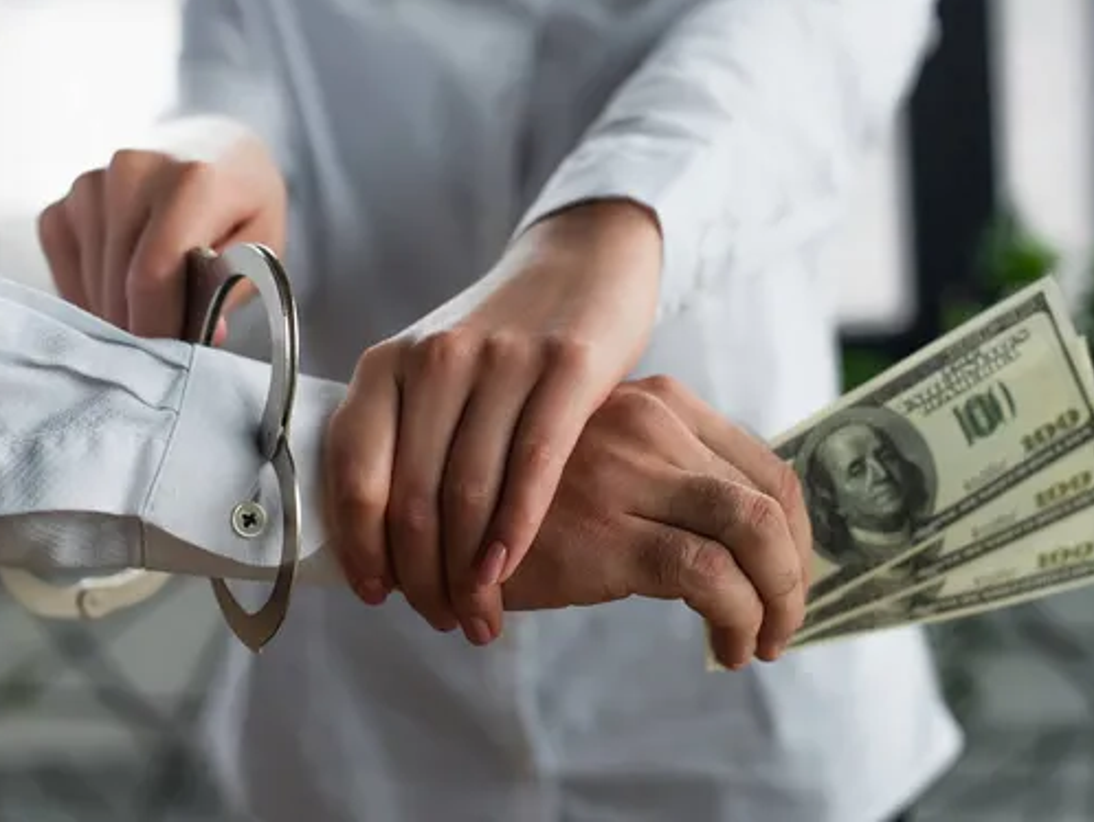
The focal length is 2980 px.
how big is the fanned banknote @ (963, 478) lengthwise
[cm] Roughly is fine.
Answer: Roughly 15 cm.
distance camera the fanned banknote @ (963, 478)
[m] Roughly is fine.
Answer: Roughly 0.93 m.
